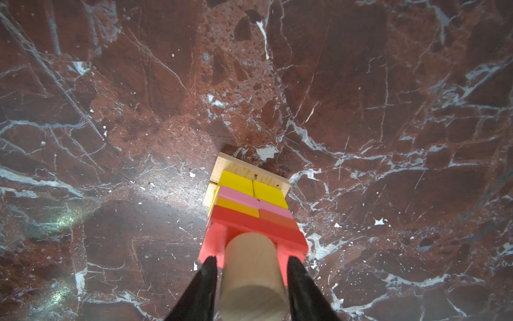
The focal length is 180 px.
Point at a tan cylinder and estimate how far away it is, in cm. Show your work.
Pixel: (253, 293)
Endpoints: (222, 276), (281, 276)
Span in pixels = 281 - 222 = 59 px
Actual span ≈ 2.6 cm
Depth = focal length × actual span / span in pixels = 180 × 2.6 / 59 = 7.9 cm
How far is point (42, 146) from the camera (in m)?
0.17
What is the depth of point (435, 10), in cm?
14.9
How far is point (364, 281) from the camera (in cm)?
24.0
